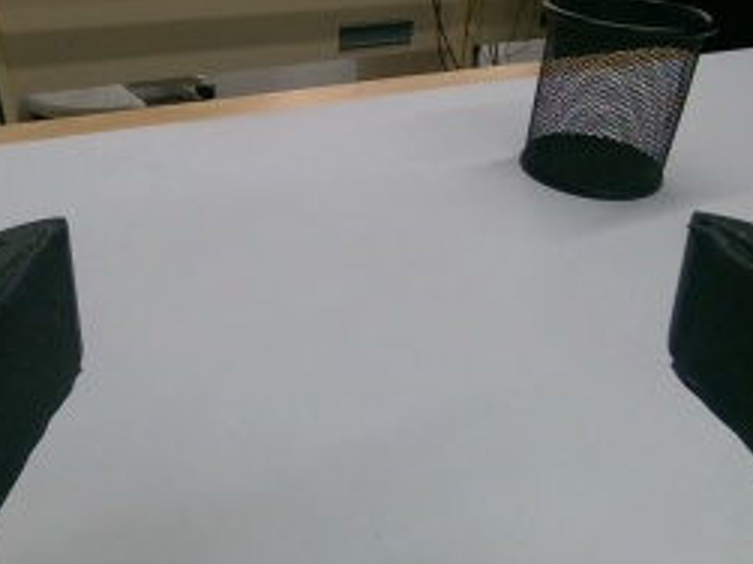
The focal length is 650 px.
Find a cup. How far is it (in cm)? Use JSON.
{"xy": [622, 40], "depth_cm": 32.7}
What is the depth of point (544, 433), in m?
0.217
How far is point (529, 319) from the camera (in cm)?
27.2
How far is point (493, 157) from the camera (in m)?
0.420
